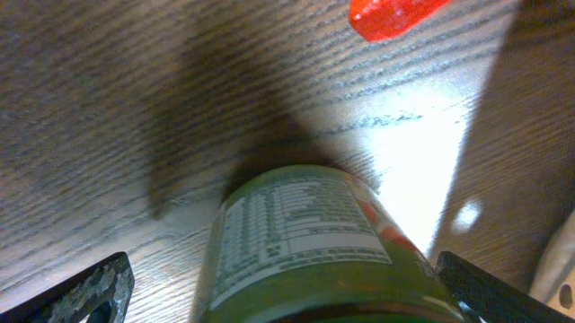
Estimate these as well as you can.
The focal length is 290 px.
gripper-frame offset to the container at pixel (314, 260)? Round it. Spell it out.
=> One centimetre right, three centimetres up and three centimetres back
